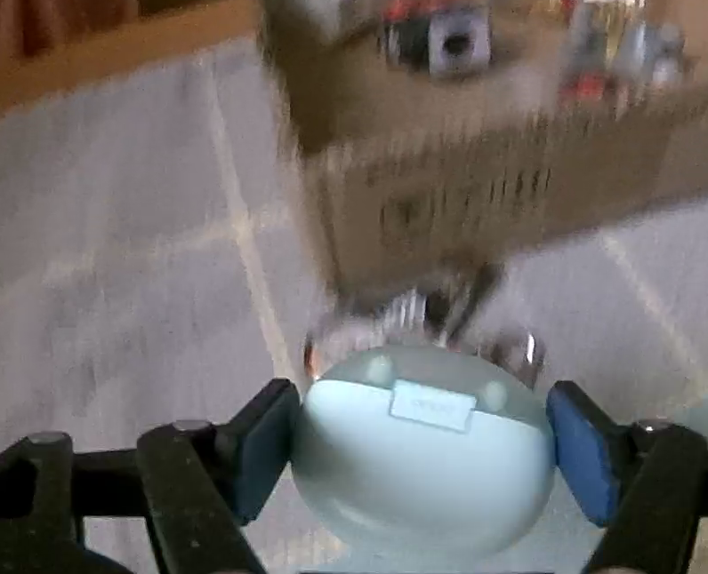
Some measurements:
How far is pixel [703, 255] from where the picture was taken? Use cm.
27.2
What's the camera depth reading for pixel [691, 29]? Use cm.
33.3
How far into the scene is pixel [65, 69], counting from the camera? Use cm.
39.3
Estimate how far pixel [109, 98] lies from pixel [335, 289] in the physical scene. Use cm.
20.4
